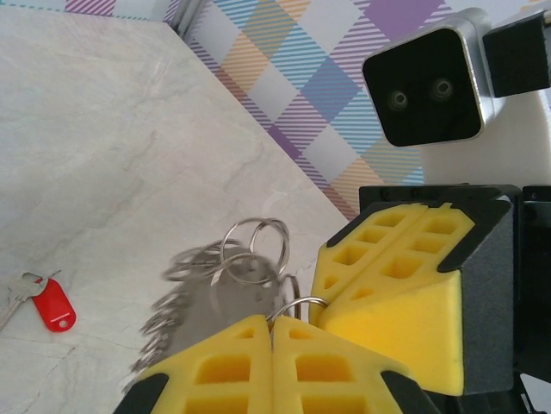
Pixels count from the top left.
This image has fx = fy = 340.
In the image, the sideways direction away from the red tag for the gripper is right.
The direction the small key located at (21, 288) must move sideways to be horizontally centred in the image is right.
